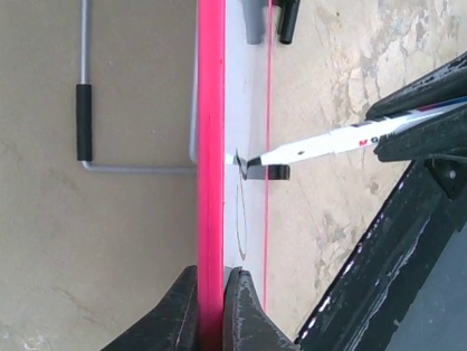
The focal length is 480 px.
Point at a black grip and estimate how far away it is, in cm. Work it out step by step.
Location: (85, 89)
Endpoints: (84, 84), (84, 160)
Size in the image = 160 − 84 = 76 px
True size ≈ 5.2 cm
Distance from the camera = focal length × true size / size in the image = 480 × 5.2 / 76 = 32.8 cm
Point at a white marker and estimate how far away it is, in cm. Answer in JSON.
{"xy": [354, 136], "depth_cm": 18.5}
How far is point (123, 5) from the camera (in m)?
0.343
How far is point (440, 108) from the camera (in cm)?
18.5
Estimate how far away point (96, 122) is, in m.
0.339
